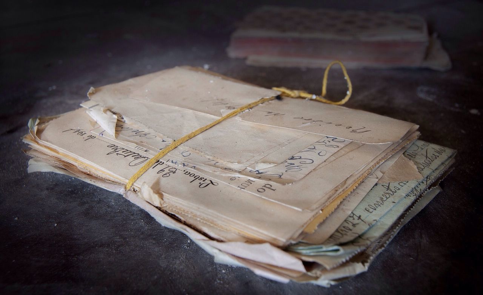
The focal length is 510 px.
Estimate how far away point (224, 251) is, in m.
0.195
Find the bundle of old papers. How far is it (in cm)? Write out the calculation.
Position in the image: (249, 169)
Opposite edges: (29, 125), (423, 203)
Span in the image = sqrt((423 - 29)^2 + (203 - 125)^2) = 402 px
True span: about 17.6 cm
Distance = focal length * true span / span in the image = 510 * 17.6 / 402 = 22.3 cm
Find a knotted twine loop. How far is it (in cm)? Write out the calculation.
Position in the image: (243, 108)
Opposite edges: (125, 186), (346, 74)
Span in the image = sqrt((346 - 125)^2 + (186 - 74)^2) = 248 px
True span: about 12.1 cm
Distance = focal length * true span / span in the image = 510 * 12.1 / 248 = 24.9 cm
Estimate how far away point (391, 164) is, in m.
0.230
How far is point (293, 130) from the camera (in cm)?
23.8
